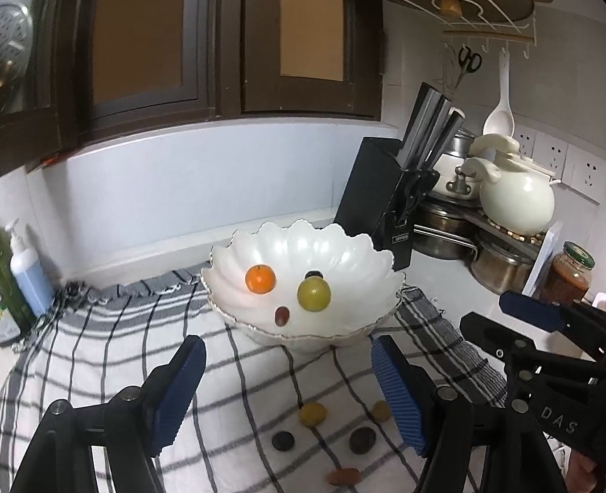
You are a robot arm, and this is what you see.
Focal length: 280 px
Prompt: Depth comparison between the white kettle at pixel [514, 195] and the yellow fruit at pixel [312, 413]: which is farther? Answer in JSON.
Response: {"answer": "white kettle"}

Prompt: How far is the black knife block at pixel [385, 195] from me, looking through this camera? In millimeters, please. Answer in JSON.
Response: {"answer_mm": 415}

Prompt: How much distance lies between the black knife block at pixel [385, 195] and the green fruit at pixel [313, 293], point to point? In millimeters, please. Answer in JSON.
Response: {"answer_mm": 191}

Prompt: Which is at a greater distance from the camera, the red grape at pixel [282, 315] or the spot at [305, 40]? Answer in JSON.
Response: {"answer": "spot at [305, 40]"}

